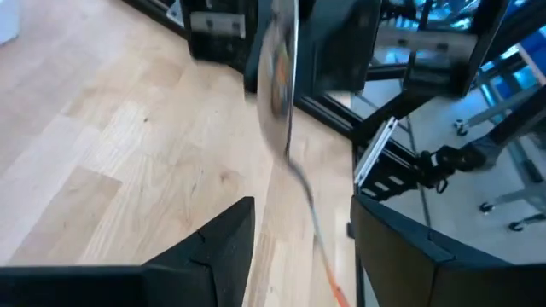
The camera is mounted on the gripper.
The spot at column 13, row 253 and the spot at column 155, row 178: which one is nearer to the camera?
the spot at column 13, row 253

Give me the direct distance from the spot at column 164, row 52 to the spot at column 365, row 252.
45.3cm

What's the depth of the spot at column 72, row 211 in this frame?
27.9cm

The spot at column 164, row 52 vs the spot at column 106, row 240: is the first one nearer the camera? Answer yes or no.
no

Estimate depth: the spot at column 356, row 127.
61.4cm

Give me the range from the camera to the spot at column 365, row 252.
9.2cm

